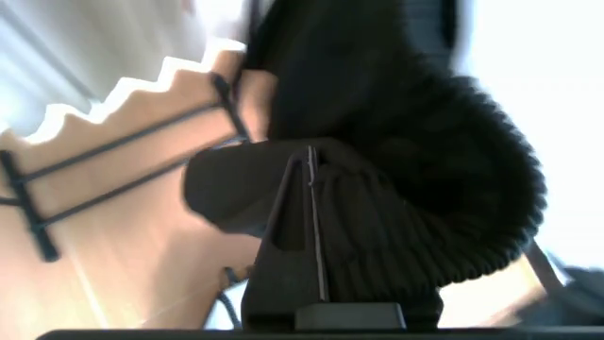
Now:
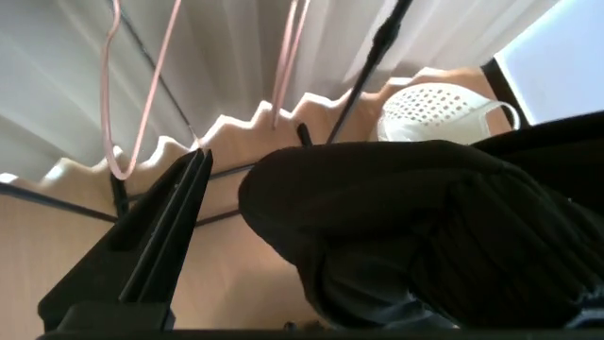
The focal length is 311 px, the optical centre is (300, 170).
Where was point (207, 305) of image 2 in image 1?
[142, 271]
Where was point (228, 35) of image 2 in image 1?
out of view
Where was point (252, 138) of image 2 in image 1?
[162, 93]
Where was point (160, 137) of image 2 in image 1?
[49, 106]
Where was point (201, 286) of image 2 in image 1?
[132, 254]
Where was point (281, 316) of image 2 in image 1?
[222, 267]
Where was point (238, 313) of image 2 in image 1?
[176, 272]
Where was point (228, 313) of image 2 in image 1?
[166, 274]
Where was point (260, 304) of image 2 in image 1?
[198, 260]
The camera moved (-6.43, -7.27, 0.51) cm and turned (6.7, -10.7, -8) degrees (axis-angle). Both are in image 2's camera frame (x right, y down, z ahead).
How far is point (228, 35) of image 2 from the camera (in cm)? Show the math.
In image 1: out of view, so can't triangulate
Depth by eye ≈ 77.6 cm
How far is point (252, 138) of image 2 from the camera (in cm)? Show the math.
In image 1: (162, 93)
Lens distortion: small
Corrected for the turn = (162, 93) rotated by (-6.7, 10.7, 8) degrees = (238, 121)
Parallax in y = 121 - 138 = -17 px
Pixels from centre = 121 - 170 = -49 px
Depth = (focal length * move down - pixels from centre * move ahead) / parallax = (311 * (-7.27) - (-49) * 0.51) / (-17) = (-2260.97 - (-24.99)) / (-17) = -2235.98 / (-17) = 131.5 cm
